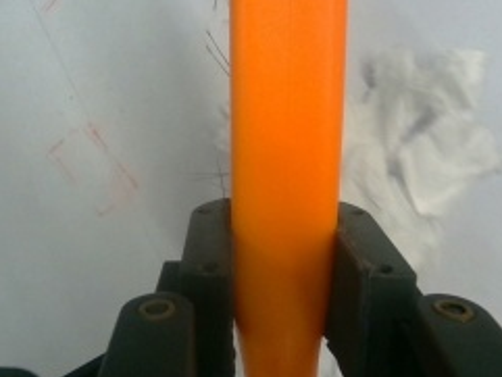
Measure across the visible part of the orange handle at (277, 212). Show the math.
Actual span ≈ 2.0 cm
Endpoints: (232, 212), (336, 212)
Span in the image = 336 - 232 = 104 px
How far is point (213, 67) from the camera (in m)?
0.233
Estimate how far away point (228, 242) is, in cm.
8.8
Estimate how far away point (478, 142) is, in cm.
22.0
